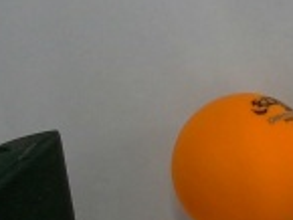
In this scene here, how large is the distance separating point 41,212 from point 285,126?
5.7 centimetres

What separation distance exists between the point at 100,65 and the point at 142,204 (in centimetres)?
5.1

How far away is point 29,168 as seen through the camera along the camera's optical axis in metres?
0.08

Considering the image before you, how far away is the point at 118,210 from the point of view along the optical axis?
143 mm

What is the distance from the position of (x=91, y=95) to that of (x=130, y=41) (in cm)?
2.3

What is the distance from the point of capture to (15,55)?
172mm

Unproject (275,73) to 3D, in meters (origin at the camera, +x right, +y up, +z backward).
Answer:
(0.042, 0.012, -0.142)

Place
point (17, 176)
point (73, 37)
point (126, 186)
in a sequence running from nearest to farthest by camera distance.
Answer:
1. point (17, 176)
2. point (126, 186)
3. point (73, 37)

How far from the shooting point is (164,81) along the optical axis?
0.15 metres

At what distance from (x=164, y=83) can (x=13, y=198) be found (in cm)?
8.4

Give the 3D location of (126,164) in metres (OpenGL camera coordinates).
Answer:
(-0.006, -0.018, -0.147)

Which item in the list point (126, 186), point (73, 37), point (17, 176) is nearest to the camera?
point (17, 176)

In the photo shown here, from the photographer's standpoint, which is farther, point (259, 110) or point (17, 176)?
point (259, 110)

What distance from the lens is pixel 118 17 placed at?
165 millimetres

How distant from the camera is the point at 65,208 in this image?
91mm

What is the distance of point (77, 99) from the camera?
0.523 ft

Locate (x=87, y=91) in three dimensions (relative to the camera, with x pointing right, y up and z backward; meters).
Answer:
(-0.019, 0.006, -0.159)

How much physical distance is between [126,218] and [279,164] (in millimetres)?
60

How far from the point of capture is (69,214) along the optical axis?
0.09m

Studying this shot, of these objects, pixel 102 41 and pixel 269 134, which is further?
pixel 102 41

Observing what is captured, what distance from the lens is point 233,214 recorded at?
105mm

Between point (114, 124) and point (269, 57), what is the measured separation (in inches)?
2.22

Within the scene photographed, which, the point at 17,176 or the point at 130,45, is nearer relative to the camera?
the point at 17,176
